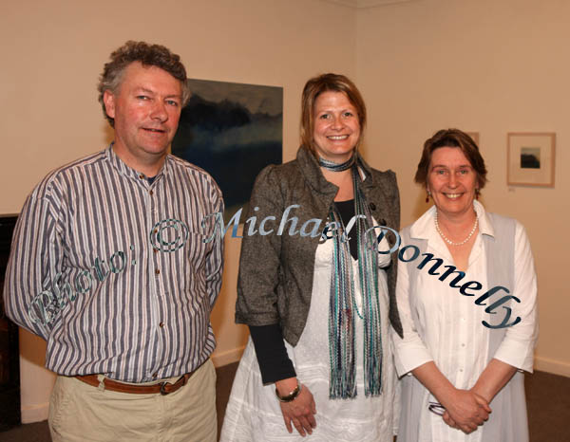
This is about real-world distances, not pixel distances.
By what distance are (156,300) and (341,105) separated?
877mm

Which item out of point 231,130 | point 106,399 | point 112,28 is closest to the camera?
point 106,399

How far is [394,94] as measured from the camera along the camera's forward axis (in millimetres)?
5145

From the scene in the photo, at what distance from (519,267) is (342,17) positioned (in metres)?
3.85

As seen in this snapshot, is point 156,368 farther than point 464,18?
No

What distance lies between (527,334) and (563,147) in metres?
2.74

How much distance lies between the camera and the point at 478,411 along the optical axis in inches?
76.1

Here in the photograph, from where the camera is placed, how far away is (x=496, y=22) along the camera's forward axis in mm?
4469

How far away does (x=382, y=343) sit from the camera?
1.92 meters

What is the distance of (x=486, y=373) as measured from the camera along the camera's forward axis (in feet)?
6.40

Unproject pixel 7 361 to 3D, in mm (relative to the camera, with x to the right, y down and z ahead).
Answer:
(-1589, 807, 3297)

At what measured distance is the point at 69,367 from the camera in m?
1.77

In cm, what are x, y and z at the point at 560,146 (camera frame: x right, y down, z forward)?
(202, -55, 424)

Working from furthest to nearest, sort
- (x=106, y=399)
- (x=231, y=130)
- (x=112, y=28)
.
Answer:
(x=231, y=130), (x=112, y=28), (x=106, y=399)

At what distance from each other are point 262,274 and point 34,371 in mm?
2287

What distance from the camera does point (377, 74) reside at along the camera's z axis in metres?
5.26

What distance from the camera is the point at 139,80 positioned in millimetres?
1838

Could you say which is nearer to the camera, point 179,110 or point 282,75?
point 179,110

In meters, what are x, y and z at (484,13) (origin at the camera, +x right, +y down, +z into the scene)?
(1.57, -1.63, 4.53)

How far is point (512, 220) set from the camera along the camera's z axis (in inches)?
79.2

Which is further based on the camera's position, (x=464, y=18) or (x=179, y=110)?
(x=464, y=18)

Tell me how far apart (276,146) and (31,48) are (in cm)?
200

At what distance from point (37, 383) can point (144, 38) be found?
89.3 inches
